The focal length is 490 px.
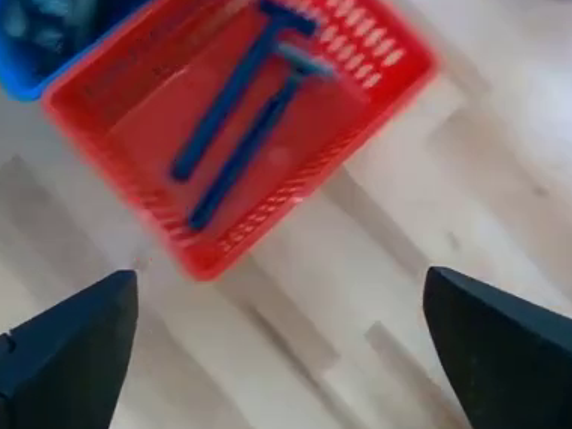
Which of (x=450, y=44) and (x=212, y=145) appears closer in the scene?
(x=212, y=145)

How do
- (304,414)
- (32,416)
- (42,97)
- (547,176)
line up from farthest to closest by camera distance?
(547,176), (304,414), (42,97), (32,416)

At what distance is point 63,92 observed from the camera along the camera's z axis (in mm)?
213

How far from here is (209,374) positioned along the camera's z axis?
0.864 ft

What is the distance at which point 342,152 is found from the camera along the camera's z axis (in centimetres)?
22.7

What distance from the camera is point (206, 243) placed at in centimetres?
26.2

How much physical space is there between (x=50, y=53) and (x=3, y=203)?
0.086 m

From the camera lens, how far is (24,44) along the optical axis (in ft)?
0.811

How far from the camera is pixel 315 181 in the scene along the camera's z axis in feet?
0.731

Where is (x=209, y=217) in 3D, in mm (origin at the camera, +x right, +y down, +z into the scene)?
(-42, 2, 265)

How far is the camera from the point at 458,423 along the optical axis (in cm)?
27.7

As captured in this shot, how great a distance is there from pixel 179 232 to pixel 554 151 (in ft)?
0.746

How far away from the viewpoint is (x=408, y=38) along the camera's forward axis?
0.780 feet

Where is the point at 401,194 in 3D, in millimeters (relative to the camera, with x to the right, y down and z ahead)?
(65, -11, 286)

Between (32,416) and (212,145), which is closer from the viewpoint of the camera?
(32,416)

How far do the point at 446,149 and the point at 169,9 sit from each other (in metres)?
0.173

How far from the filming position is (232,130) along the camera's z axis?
274 millimetres

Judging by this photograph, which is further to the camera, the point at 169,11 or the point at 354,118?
the point at 354,118

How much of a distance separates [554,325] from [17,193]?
0.869ft

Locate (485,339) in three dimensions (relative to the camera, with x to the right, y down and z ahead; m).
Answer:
(0.034, 0.022, 0.087)

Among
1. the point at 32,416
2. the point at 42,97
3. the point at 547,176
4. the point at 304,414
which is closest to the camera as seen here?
the point at 32,416

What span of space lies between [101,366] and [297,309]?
0.641ft

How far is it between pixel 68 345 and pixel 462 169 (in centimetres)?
26.5
